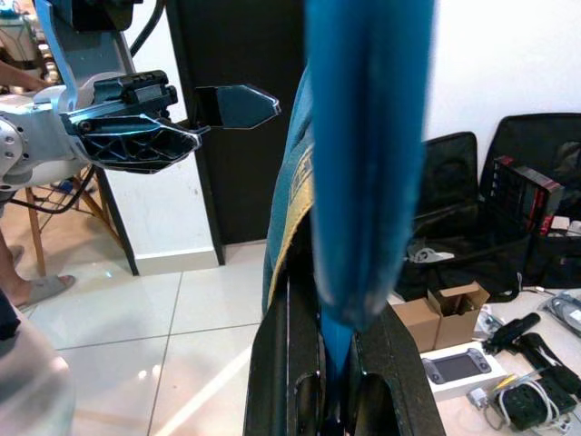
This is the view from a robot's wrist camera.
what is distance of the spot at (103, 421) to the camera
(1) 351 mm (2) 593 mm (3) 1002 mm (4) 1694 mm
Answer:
3
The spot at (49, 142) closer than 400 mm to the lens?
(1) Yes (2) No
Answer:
1
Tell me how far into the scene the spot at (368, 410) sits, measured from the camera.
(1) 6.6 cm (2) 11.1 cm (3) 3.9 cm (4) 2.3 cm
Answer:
1
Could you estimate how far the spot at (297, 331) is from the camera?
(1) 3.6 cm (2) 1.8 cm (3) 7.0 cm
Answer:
3
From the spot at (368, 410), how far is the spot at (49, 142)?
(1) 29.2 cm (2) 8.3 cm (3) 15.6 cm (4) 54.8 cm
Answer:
1
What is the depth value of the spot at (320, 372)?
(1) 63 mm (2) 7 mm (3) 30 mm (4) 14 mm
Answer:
1
